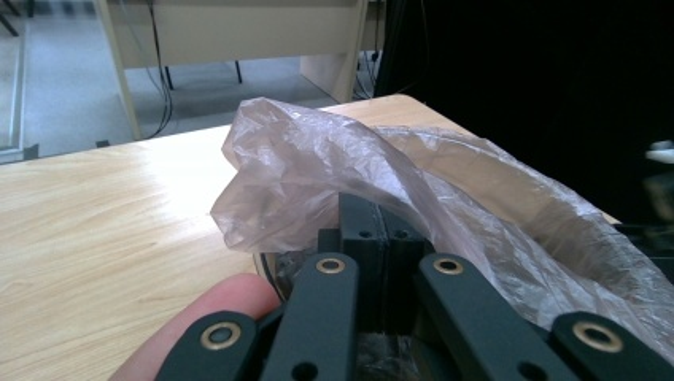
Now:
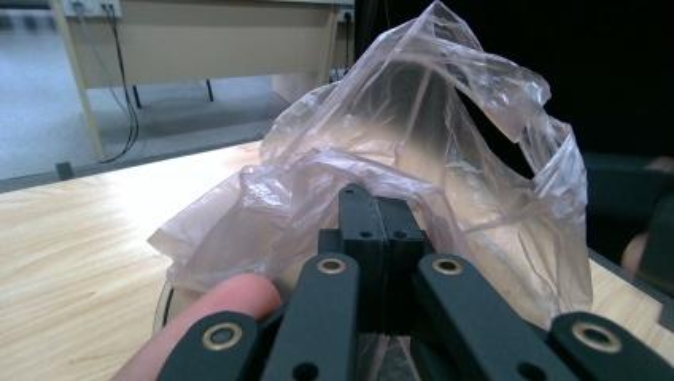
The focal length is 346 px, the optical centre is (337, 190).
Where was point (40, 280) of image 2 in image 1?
[107, 230]
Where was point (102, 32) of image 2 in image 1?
[140, 12]
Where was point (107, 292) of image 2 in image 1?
[166, 244]
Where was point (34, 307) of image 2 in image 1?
[104, 252]
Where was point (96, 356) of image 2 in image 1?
[161, 297]
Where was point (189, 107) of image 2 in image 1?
[219, 88]
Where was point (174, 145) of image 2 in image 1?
[205, 125]
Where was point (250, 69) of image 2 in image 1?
[279, 50]
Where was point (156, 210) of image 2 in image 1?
[205, 173]
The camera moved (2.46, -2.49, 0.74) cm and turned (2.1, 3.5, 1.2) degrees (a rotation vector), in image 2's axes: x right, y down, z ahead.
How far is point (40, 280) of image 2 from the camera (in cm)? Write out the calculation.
Match in image 1: (107, 230)
Lens distortion: small
Without the rotation = (107, 230) rotated by (-2.1, -3.5, -1.2) degrees = (75, 250)
Disparity in x = 75 − 40 = 35 px
Pixels from centre = 75 − 337 = -262 px
Depth = (focal length × move right − pixels from centre × move ahead) / disparity = (346 × 2.46 − (-262) × 0.74) / 35 = (851.16 − (-193.88)) / 35 = 1045.04 / 35 = 29.9 cm
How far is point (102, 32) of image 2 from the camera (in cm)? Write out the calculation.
Match in image 1: (140, 12)
Lens distortion: small
Without the rotation = (140, 12) rotated by (-2.1, -3.5, -1.2) degrees = (111, 26)
Disparity in x = 111 − 102 = 9 px, too small to triangulate
Depth by eye ≈ 124.1 cm
